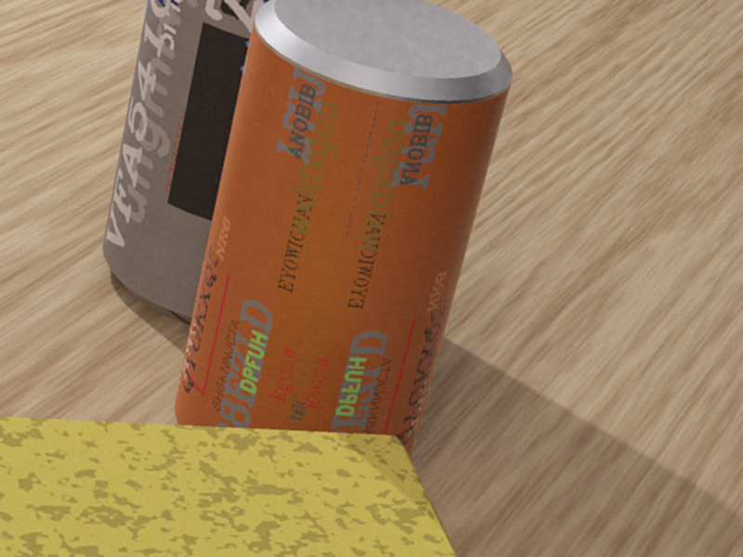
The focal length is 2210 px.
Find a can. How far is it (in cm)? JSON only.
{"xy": [342, 217], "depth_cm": 53.7}
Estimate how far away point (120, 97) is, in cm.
78.6
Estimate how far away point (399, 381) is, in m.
0.566
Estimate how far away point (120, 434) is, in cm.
51.0
